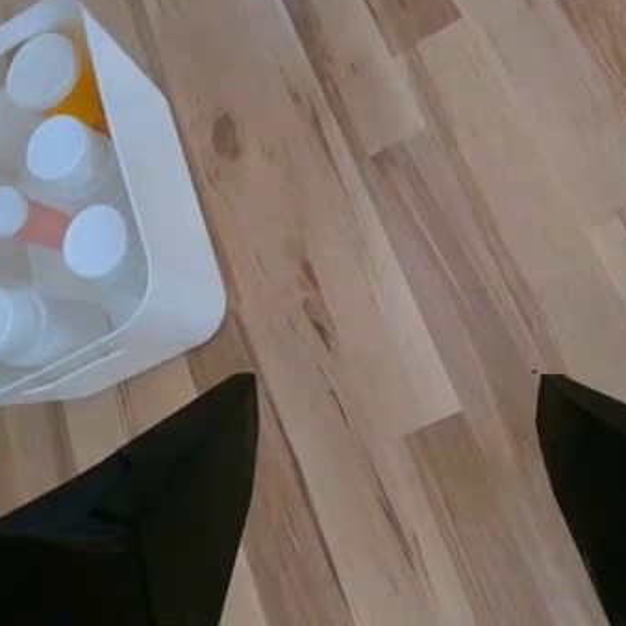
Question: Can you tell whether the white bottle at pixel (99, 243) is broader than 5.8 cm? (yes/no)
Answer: no

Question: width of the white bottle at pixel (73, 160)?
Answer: approx. 4.4 cm

